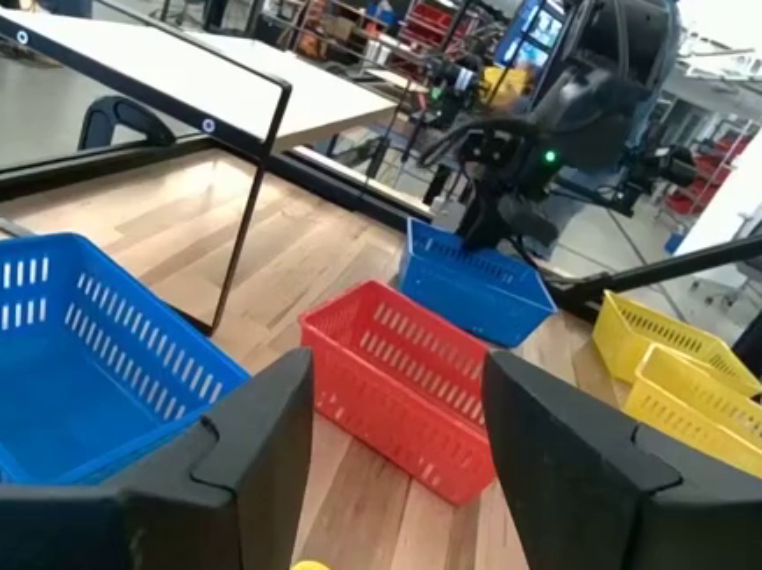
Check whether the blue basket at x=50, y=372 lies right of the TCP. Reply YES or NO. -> NO.
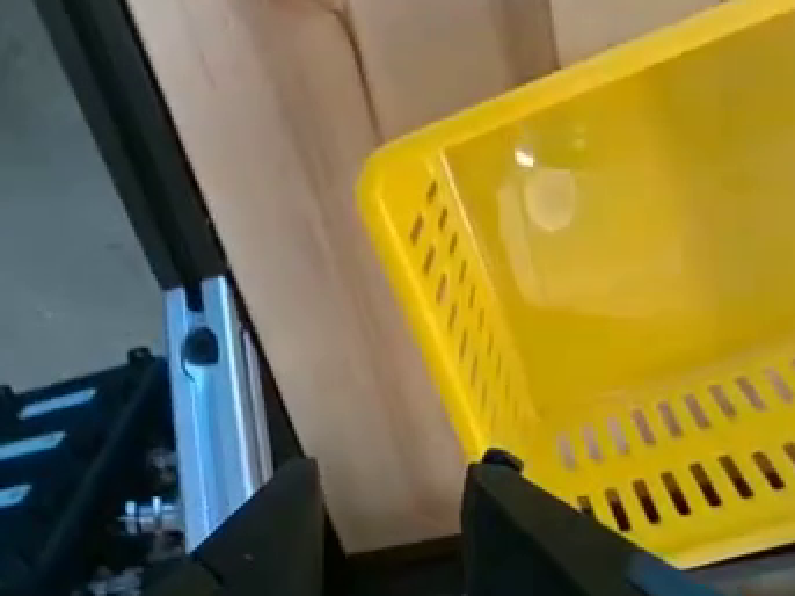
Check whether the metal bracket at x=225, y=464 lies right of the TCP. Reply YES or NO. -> NO.
